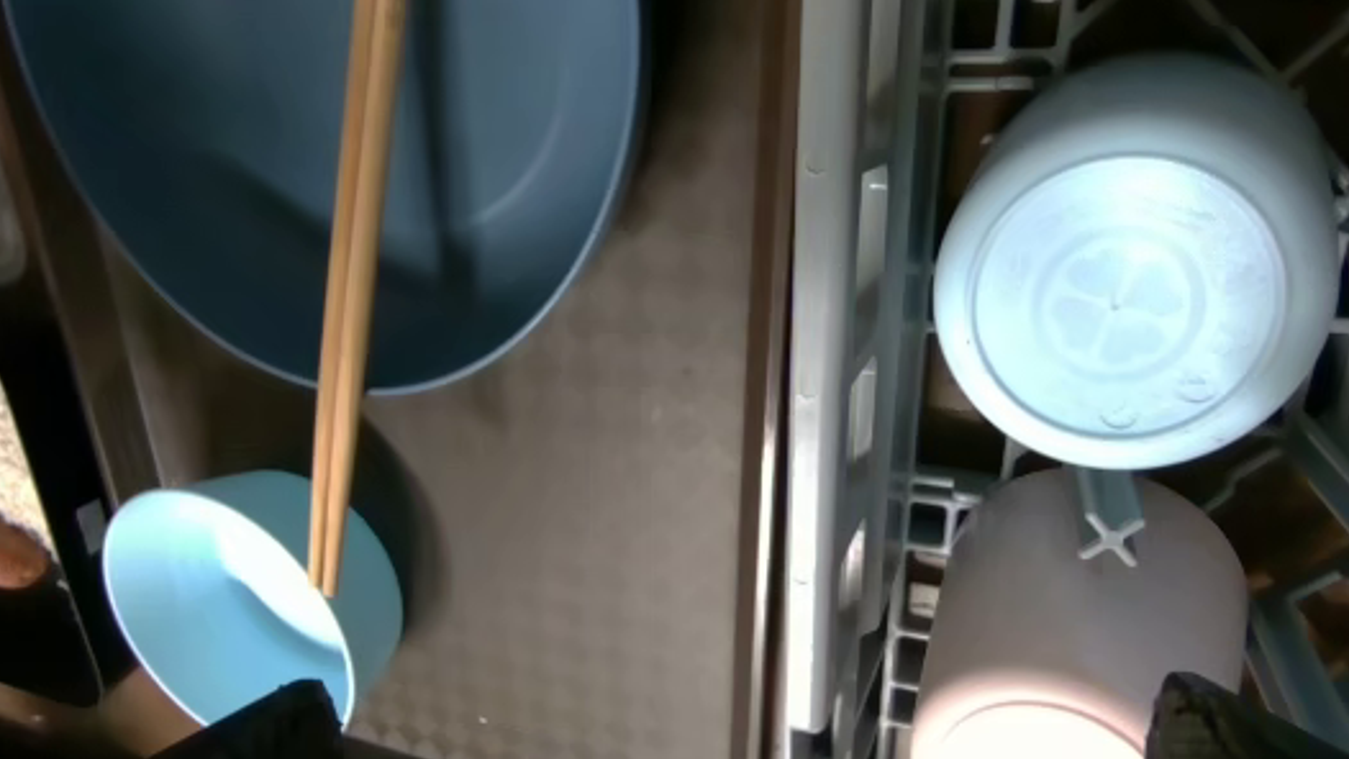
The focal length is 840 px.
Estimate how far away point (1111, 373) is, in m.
0.132
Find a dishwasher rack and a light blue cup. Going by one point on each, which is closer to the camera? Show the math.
Dishwasher rack: pixel (919, 44), depth ~ 16.7 cm
Light blue cup: pixel (229, 624), depth ~ 36.5 cm
Compare the depths: 16.7 < 36.5
Answer: dishwasher rack
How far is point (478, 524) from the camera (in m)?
0.319
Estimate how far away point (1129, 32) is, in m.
0.190
